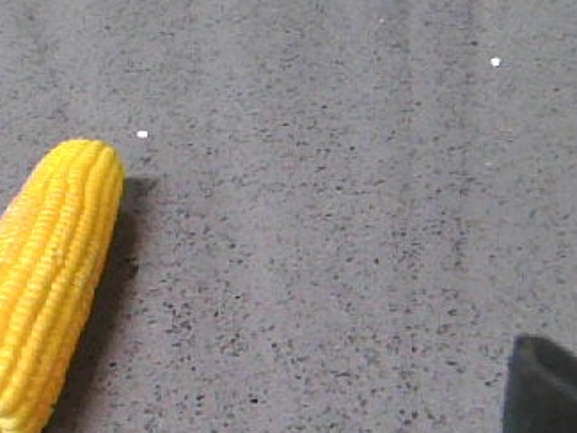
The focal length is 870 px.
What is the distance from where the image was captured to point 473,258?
37.4 centimetres

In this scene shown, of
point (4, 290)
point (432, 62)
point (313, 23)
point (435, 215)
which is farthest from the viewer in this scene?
point (313, 23)

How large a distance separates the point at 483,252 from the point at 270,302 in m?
0.09

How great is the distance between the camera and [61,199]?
35.7 centimetres

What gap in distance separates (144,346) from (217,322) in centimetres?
3.1

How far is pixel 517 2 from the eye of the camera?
0.52m

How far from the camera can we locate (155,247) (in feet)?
1.29

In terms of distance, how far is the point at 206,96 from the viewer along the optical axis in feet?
1.58

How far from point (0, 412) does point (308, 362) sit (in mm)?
116

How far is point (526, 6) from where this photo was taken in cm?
51.8

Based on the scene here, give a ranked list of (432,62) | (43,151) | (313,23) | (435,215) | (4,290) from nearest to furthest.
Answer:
(4,290) < (435,215) < (43,151) < (432,62) < (313,23)

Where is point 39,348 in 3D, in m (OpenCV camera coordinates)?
(-0.089, 0.047, 0.307)

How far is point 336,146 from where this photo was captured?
437mm

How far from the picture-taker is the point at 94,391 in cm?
33.7

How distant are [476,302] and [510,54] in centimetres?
18.1

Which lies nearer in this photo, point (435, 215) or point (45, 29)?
point (435, 215)

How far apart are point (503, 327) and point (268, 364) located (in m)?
0.09

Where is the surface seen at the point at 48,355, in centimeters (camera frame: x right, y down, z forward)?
(-8.7, 5.1, 31.0)

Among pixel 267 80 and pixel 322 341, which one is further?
pixel 267 80

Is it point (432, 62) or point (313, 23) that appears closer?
point (432, 62)

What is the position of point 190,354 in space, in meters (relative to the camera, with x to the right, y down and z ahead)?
(-0.039, 0.055, 0.348)

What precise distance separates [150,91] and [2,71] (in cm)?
10.4

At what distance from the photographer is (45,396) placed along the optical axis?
0.31 meters
